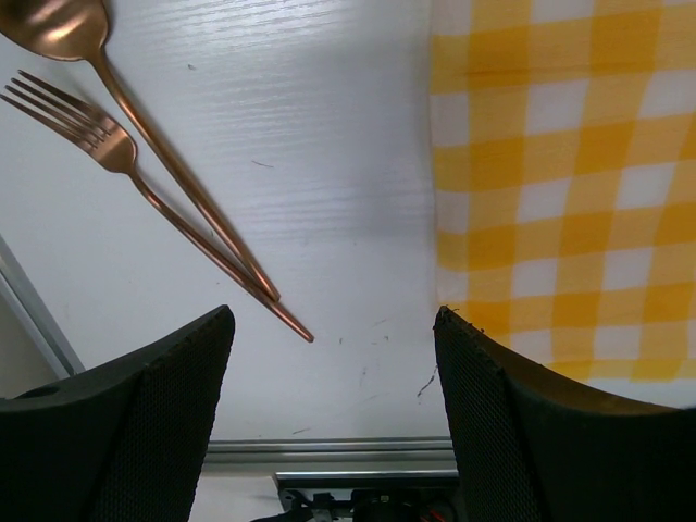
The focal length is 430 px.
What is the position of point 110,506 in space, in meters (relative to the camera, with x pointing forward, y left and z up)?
(0.076, 0.043, -0.044)

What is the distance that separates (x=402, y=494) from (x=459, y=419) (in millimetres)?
317

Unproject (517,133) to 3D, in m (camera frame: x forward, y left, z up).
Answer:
(0.200, -0.080, 0.062)

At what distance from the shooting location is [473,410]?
101mm

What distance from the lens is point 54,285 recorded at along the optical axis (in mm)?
283

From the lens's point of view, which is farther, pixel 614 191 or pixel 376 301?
pixel 376 301

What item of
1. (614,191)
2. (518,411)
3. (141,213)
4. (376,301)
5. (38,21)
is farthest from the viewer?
(376,301)

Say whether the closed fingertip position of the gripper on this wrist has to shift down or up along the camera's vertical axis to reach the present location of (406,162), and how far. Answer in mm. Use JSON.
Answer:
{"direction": "up", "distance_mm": 70}

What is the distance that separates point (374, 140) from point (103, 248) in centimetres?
18.0

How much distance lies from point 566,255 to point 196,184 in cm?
21.1

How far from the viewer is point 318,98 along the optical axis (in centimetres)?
20.8

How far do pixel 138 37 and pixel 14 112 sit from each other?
0.084 meters

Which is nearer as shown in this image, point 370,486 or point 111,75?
point 111,75

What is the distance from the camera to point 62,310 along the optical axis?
0.969 feet

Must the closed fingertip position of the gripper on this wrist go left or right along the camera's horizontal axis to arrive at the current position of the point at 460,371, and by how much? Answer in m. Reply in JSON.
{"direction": "right", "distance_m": 0.036}

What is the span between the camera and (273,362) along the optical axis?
0.314 meters

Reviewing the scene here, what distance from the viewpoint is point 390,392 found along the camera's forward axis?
0.326 metres

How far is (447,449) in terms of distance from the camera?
36.3cm

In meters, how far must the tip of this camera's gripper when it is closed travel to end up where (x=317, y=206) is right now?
0.105

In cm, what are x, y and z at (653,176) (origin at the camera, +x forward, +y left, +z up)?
(21.5, -15.5, 4.5)

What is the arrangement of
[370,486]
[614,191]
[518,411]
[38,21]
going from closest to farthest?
1. [518,411]
2. [38,21]
3. [614,191]
4. [370,486]

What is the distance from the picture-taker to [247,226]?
0.251 metres

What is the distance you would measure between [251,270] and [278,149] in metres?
0.080

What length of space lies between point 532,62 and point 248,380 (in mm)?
275

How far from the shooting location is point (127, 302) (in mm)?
289

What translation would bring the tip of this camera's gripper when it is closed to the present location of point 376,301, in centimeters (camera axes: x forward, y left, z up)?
(12.8, -2.5, -0.7)

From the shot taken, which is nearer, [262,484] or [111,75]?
[111,75]
